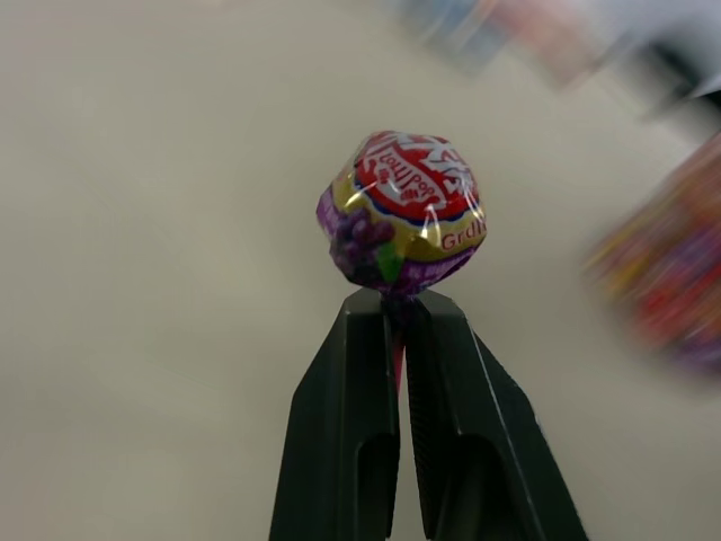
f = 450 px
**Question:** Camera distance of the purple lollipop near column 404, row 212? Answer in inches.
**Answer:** 2.9 in.

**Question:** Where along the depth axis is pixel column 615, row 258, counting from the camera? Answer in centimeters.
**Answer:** 29.0 cm.

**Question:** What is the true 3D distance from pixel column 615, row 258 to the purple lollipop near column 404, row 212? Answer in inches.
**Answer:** 10.6 in.

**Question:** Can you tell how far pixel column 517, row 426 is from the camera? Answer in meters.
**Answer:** 0.062 m.

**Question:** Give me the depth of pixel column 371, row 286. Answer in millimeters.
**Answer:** 80 mm.

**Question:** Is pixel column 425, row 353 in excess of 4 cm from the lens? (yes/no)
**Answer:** Yes.

